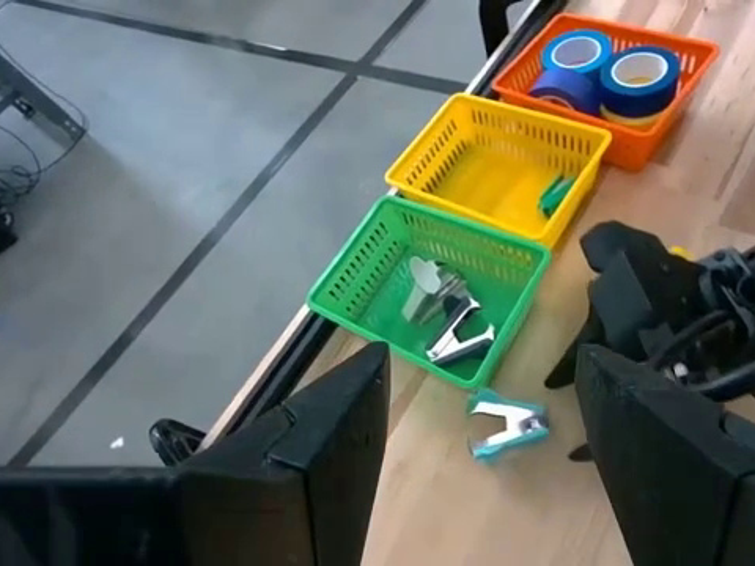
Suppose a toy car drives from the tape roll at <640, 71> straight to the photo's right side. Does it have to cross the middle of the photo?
no
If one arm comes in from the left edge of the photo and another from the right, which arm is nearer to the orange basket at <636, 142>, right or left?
right
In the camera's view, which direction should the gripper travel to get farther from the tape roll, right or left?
left
